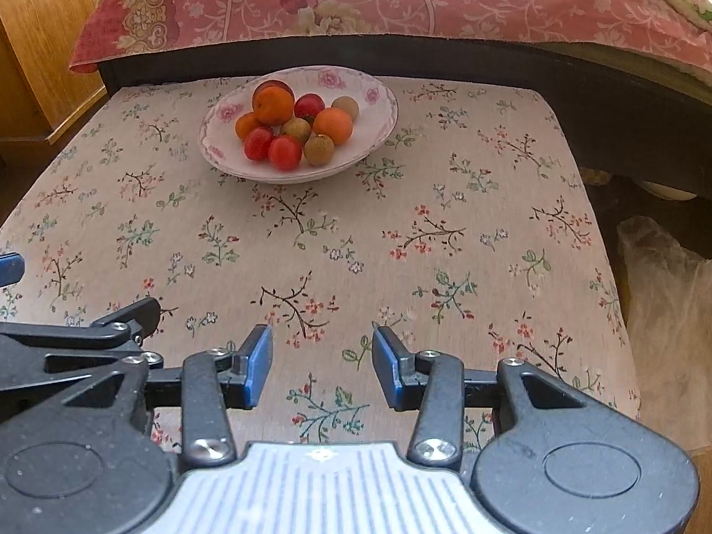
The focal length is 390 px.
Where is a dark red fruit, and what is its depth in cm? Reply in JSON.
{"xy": [310, 106], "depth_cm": 34.3}
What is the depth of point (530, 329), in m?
0.216
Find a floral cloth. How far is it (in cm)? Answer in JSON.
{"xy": [460, 237], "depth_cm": 26.8}
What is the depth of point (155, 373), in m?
0.088
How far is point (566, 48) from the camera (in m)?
0.333
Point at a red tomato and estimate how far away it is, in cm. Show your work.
Location: (284, 152)
Edge pixels: (268, 153), (301, 153)
Span in pixels = 301 − 268 = 33 px
Physical span ≈ 2.8 cm
Depth = focal length × physical span / span in pixels = 390 × 2.8 / 33 = 33.1 cm
